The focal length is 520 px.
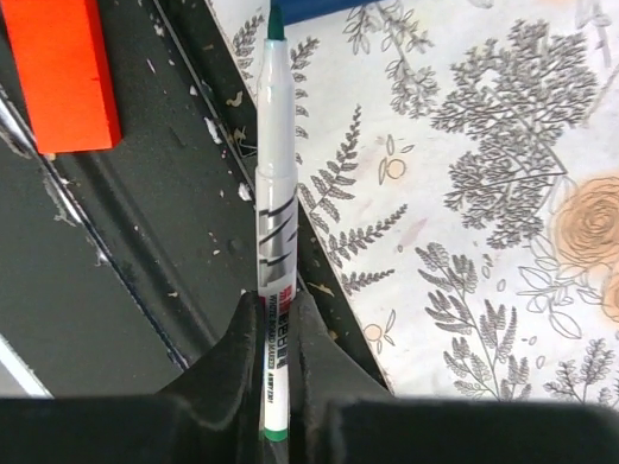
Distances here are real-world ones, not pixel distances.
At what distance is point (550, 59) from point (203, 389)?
17.5 centimetres

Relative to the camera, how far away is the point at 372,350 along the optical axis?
0.752 feet

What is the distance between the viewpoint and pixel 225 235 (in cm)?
20.1

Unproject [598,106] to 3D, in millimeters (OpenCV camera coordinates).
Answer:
(108, -47, 198)

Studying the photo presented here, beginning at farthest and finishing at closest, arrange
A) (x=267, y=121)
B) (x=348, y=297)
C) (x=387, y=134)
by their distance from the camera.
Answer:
(x=348, y=297)
(x=387, y=134)
(x=267, y=121)

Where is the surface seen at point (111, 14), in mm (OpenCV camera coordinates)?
(-66, -72, 168)

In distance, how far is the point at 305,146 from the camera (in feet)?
0.631

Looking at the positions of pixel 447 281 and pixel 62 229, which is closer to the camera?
pixel 62 229

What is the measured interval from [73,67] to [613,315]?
0.792 ft

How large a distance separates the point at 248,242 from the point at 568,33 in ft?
0.454

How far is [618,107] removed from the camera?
199 mm

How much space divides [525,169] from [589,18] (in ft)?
0.183

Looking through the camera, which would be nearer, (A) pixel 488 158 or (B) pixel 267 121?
(B) pixel 267 121

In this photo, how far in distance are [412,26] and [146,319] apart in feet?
0.497

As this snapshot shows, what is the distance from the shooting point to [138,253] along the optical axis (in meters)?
0.199

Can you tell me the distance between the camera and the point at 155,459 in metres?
0.030

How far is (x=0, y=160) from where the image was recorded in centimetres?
17.9

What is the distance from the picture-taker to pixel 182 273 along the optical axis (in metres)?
0.205

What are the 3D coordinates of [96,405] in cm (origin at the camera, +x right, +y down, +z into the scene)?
(-1.4, 1.1, 3.2)

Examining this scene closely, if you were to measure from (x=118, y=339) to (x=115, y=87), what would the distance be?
0.103m

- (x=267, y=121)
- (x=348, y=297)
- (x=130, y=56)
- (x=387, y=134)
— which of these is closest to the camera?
(x=267, y=121)

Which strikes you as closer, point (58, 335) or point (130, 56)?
point (130, 56)

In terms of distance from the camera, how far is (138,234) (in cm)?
19.7
